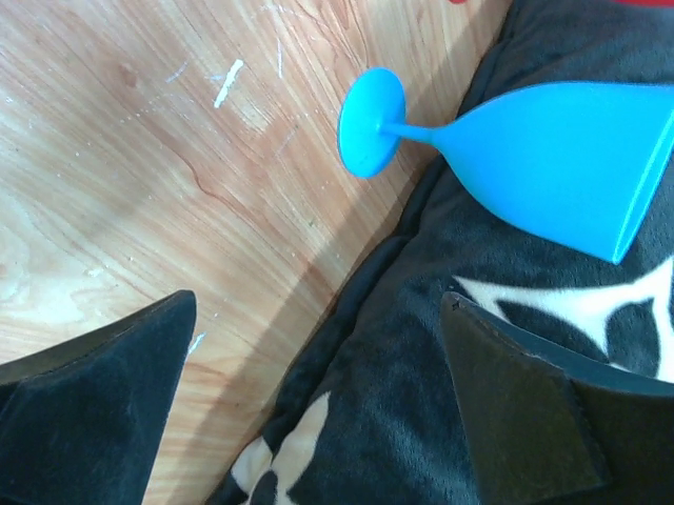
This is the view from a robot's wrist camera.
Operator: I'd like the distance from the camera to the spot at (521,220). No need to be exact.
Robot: 212 millimeters from the camera.
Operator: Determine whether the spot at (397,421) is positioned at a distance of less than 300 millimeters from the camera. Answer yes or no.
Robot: Yes
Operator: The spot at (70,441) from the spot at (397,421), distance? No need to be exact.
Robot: About 180 millimeters.
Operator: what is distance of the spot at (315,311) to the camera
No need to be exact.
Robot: 313 millimeters or so.
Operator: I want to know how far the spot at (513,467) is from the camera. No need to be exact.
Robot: 91 millimeters from the camera.
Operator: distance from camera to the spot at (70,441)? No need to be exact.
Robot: 79 millimeters from the camera.
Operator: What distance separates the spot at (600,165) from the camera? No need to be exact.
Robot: The camera is 170 millimeters from the spot at (600,165).
